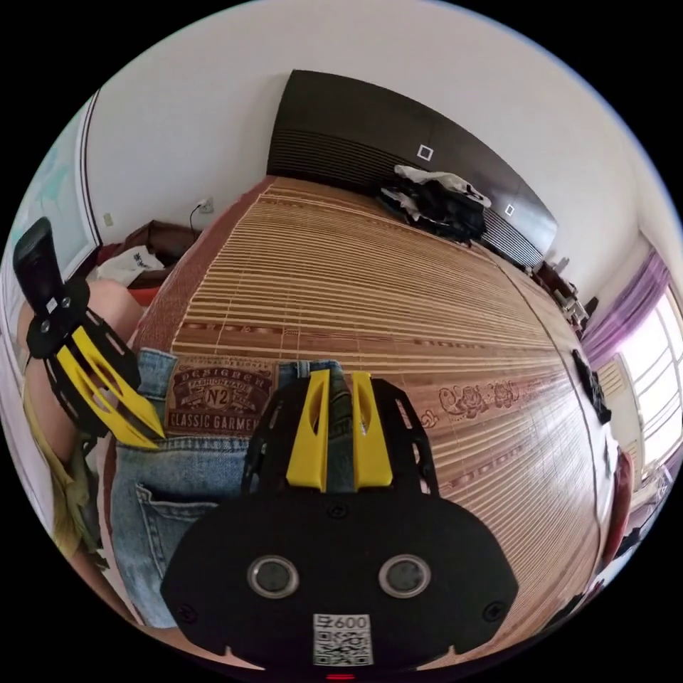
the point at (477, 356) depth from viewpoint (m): 0.39
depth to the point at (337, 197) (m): 0.74
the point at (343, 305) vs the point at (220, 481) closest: point at (220, 481)
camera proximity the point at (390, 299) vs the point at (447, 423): point at (447, 423)
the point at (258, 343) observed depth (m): 0.26
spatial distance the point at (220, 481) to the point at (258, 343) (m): 0.17
